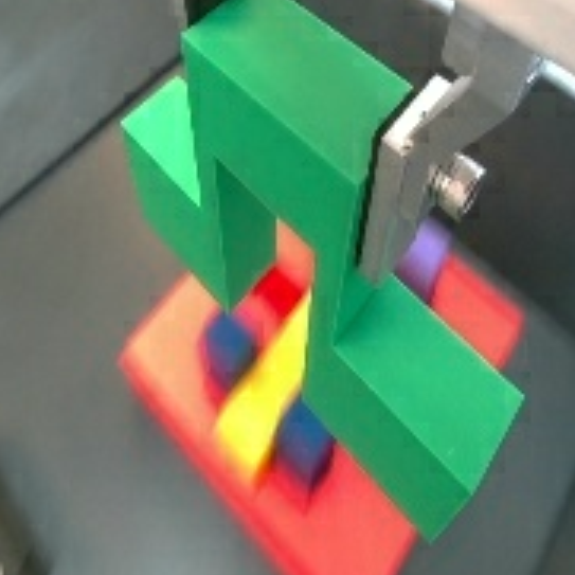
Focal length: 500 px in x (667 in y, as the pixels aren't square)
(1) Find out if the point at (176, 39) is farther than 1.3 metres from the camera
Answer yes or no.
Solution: No.
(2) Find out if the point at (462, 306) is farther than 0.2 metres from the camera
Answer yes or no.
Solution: Yes.
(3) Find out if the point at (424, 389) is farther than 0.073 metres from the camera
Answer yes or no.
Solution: Yes.
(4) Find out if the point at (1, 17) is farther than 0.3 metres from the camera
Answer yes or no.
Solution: Yes.
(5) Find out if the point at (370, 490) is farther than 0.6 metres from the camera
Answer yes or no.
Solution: No.
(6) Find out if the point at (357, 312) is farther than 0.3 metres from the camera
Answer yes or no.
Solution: No.
